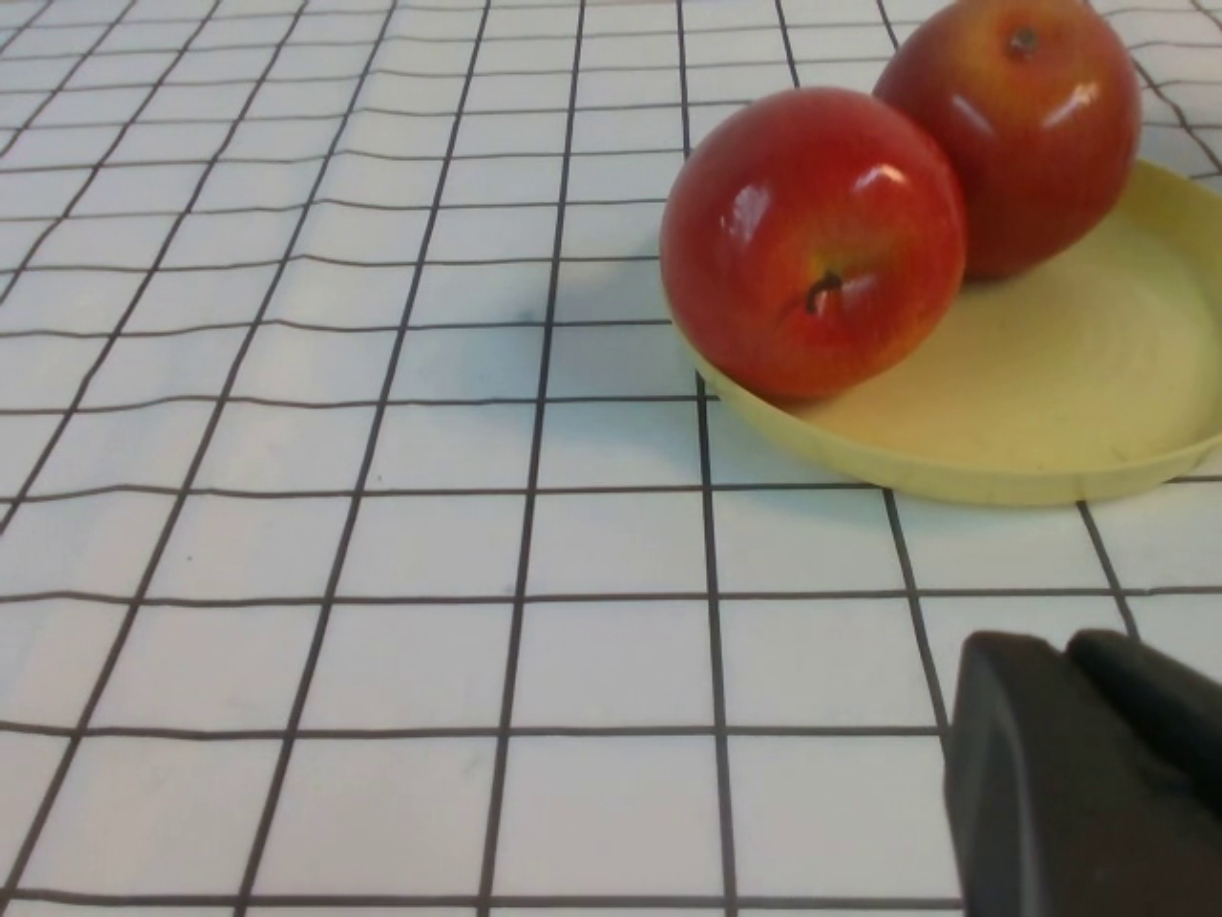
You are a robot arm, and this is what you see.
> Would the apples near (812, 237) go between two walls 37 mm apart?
no
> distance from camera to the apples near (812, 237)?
0.289 m
